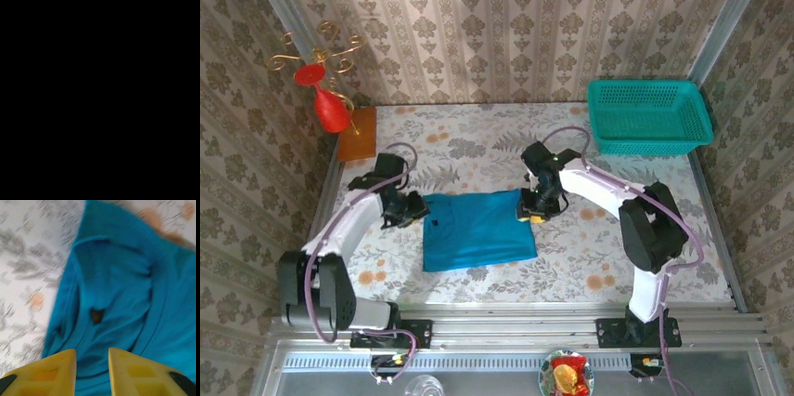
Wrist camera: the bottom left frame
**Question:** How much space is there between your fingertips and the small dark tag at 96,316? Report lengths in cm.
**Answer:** 7 cm

